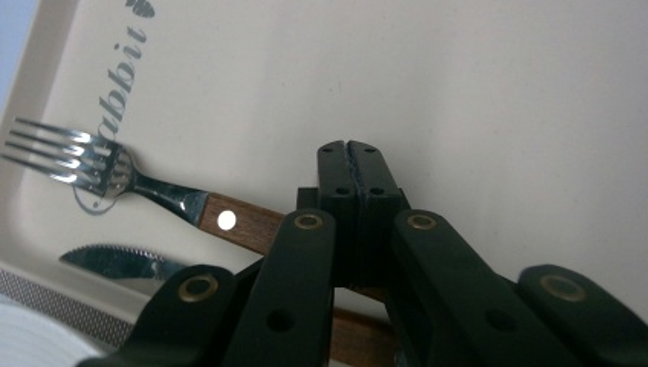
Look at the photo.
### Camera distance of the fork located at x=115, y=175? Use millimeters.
approx. 141mm

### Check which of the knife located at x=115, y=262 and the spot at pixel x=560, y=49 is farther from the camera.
the knife located at x=115, y=262

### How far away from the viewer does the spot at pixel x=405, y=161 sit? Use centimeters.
approx. 10.8cm

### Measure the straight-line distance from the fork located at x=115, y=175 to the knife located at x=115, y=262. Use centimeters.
approx. 3.7cm

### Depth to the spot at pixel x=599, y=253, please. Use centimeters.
approx. 8.9cm

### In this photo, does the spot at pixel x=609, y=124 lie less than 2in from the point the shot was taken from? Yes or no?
no

